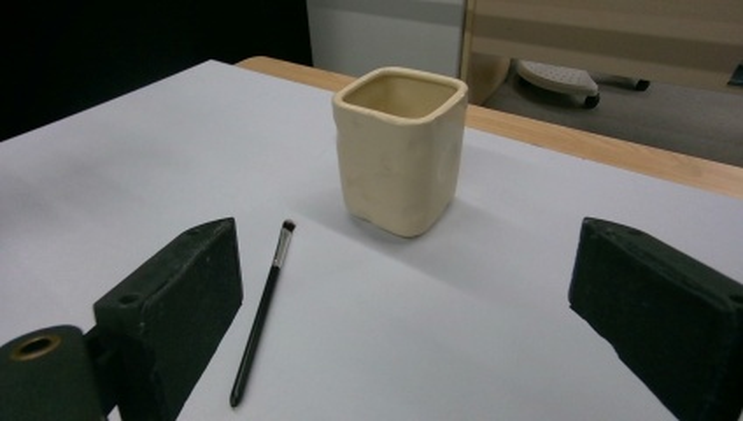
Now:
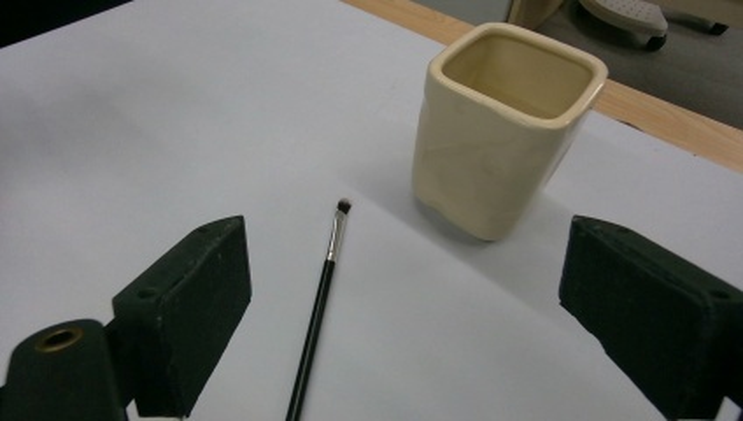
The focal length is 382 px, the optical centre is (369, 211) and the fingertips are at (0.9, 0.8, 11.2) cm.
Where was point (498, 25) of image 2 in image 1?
[390, 68]
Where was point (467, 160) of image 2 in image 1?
[372, 165]
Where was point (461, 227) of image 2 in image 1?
[386, 228]
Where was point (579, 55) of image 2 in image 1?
[448, 79]
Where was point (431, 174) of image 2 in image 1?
[354, 187]
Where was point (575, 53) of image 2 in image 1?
[445, 79]
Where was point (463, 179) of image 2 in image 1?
[374, 183]
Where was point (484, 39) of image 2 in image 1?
[380, 79]
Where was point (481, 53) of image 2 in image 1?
[382, 90]
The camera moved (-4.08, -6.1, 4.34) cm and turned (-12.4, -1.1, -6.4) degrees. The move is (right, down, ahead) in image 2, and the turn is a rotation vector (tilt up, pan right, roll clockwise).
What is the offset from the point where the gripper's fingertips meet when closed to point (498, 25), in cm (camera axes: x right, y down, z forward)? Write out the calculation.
Same point in image 1: (390, 68)
Lens distortion: small
With the camera's turn undone = (390, 68) rotated by (12.4, 1.1, 6.4) degrees = (423, -32)
Shift in x = 423 - 498 = -75 px
Pixels from centre = 423 - 369 = 54 px
Depth = (focal length × move right - pixels from centre × move ahead) / shift = (382 × (-4.08) - 54 × 4.34) / (-75) = (-1558.56 - 234.36) / (-75) = -1792.92 / (-75) = 23.9 cm
Right of the camera ≈ 8.1 cm
Down from the camera ≈ -11.8 cm
From the fingertips = (right, down, depth) - fingertips = (8.1, -11.8, 23.9) - (0.9, 0.8, 11.2) = (7.2, -12.6, 12.7) cm
Would closing now pinch that exact spot? no
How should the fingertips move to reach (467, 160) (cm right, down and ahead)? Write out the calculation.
Same point in image 1: (372, 165)
Lens distortion: small
With the camera's turn undone = (372, 165) rotated by (12.4, 1.1, 6.4) degrees = (390, 79)
Shift in y = 79 - 160 = -81 px
Pixels from centre = 79 - 211 = -132 px
Depth = (focal length × move down - pixels from centre × move ahead) / shift = (382 × (-6.1) - (-132) × 4.34) / (-81) = (-2330.2 - (-572.88)) / (-81) = -1757.32 / (-81) = 21.7 cm
Right of the camera = (x - centre x) × depth / focal length = (467 - 369) × 21.7 / 382 = 5.6 cm
Down from the camera = (y - centre y) × depth / focal length = (160 - 211) × 21.7 / 382 = -2.9 cm
From the fingertips = (right, down, depth) - fingertips = (5.6, -2.9, 21.7) - (0.9, 0.8, 11.2) = (4.7, -3.7, 10.5) cm
Would closing now pinch that exact spot? no
